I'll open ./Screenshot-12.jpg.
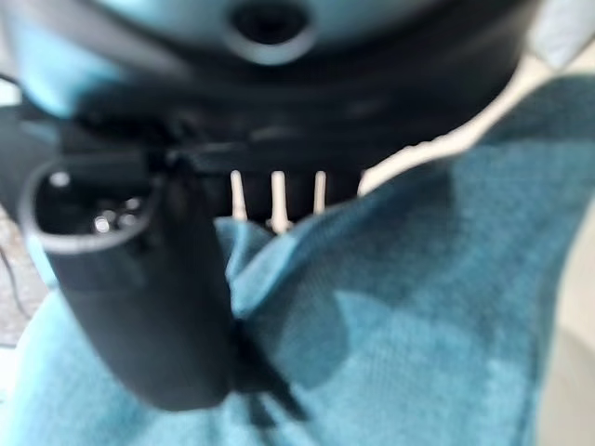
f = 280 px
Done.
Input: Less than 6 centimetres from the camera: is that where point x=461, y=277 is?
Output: no
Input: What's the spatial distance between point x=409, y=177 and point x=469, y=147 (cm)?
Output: approximately 2.4 centimetres
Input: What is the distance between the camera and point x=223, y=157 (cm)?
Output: approximately 7.1 centimetres
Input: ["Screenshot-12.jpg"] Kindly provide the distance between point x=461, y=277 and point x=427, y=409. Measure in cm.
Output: approximately 4.4 centimetres
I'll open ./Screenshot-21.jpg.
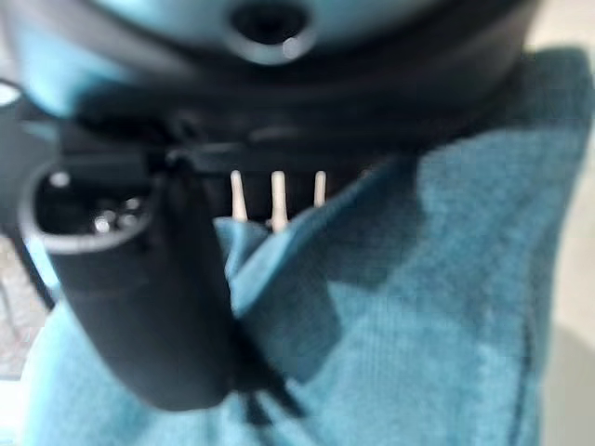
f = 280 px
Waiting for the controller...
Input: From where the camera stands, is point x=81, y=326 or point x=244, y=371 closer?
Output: point x=81, y=326
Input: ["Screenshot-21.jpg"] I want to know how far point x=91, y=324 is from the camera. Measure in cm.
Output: approximately 6.2 centimetres
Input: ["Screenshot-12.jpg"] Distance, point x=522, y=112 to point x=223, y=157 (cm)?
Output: approximately 10.2 centimetres
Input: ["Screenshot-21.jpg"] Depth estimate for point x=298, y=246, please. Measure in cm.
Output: approximately 8.8 centimetres
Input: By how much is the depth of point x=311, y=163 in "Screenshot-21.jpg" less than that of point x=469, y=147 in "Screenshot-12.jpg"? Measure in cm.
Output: 2.6 centimetres
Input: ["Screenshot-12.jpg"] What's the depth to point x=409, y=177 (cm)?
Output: approximately 9.8 centimetres
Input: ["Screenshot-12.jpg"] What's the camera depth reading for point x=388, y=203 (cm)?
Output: approximately 9.7 centimetres
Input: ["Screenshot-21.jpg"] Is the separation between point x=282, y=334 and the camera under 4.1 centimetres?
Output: no
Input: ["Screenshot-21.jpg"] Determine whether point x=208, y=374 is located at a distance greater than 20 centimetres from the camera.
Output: no
